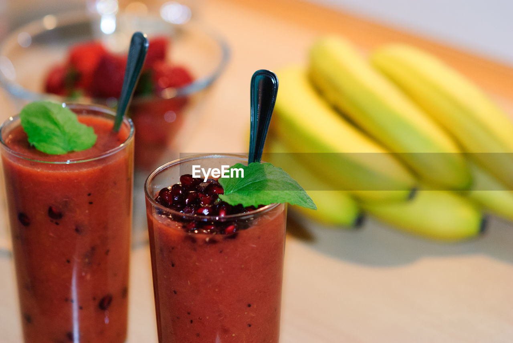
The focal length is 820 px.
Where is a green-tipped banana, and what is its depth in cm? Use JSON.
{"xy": [386, 113], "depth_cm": 57.0}
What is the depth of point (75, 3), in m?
0.853
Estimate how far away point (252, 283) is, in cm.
40.4
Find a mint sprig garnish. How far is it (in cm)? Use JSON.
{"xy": [263, 187], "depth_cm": 39.1}
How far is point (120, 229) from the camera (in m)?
0.456
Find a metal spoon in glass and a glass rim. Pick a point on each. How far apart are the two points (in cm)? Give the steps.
Metal spoon in glass: pixel (131, 75), depth ≈ 44.5 cm
Glass rim: pixel (199, 216), depth ≈ 38.5 cm
Gap across the image ≈ 8.4 cm
Depth gap = 44.5 - 38.5 = 6.0 cm
Straight-line distance = √(gap across the image² + depth gap²) = √(8.4² + 6.0²) = 10.3 cm
